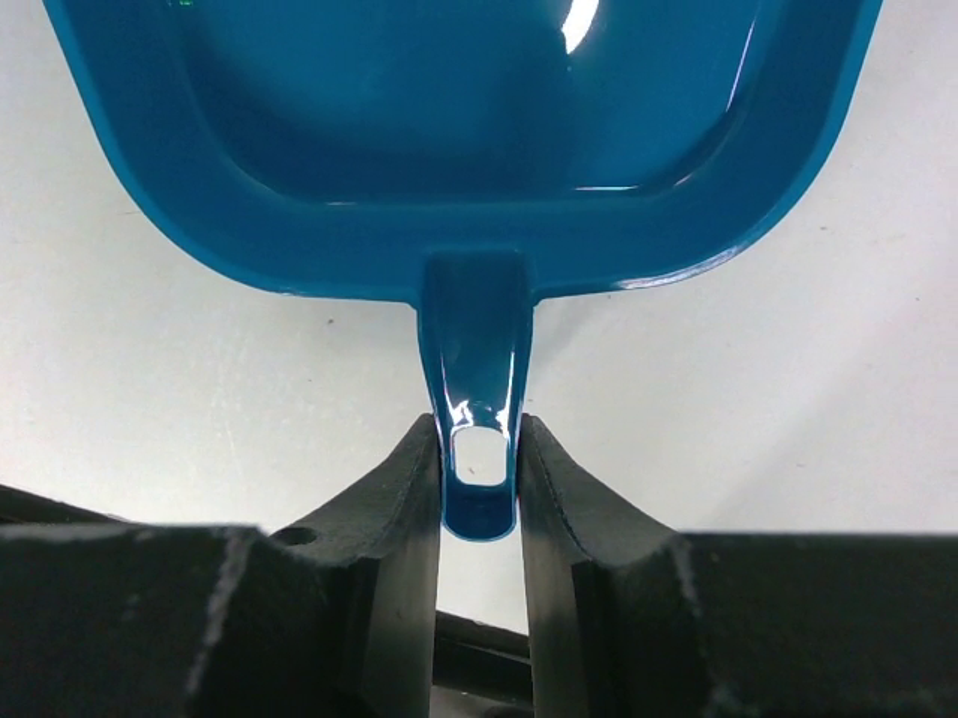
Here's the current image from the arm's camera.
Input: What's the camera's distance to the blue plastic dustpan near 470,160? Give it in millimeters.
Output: 108 millimeters
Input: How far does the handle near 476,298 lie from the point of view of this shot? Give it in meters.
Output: 0.106 meters
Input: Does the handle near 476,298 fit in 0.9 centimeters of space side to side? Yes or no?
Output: no
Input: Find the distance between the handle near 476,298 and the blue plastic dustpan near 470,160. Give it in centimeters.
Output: 2.6 centimeters
